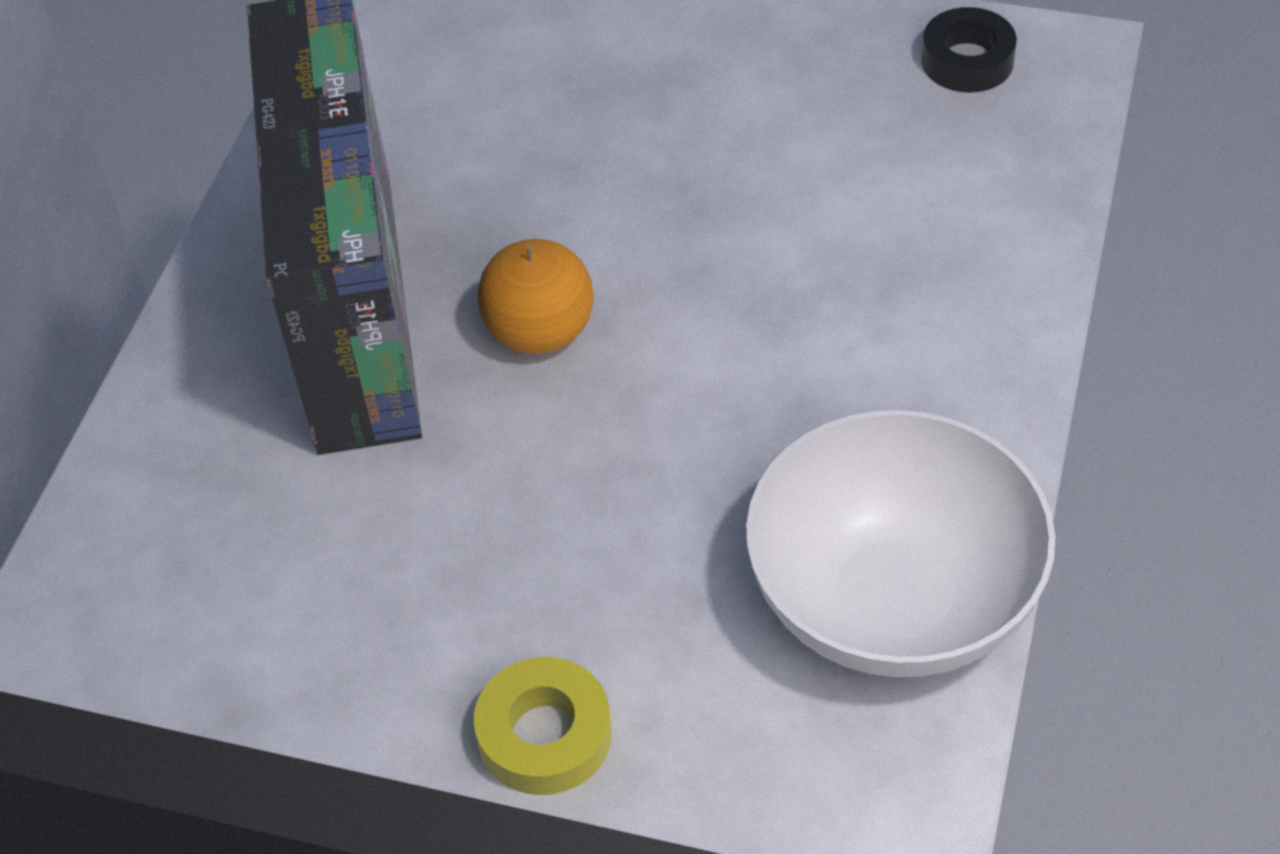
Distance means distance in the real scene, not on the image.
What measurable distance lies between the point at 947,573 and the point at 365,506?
1.009 ft

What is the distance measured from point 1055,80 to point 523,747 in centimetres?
55.9

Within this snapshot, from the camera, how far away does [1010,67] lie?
1.26 m

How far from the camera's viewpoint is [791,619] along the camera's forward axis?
969 mm

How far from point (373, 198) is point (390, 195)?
187mm

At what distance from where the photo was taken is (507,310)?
1109 millimetres

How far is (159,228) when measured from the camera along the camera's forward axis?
86.21 inches

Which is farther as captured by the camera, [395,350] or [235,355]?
[235,355]

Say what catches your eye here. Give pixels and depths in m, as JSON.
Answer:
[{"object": "box", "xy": [330, 225], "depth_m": 1.019}]

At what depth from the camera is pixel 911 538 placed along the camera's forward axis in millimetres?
1055

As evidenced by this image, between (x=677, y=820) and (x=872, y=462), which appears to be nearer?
(x=677, y=820)

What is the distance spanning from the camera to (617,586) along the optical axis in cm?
105.2

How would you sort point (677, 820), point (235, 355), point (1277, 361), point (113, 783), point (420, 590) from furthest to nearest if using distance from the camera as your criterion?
point (1277, 361)
point (235, 355)
point (420, 590)
point (677, 820)
point (113, 783)

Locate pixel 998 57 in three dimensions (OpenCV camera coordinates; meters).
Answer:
(0.218, -0.225, 1.251)

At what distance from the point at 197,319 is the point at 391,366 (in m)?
0.17

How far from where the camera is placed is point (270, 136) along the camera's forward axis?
1060mm

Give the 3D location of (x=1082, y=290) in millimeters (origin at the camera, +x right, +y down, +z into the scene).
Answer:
(250, -77, 1158)

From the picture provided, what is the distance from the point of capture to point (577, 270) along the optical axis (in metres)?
1.12
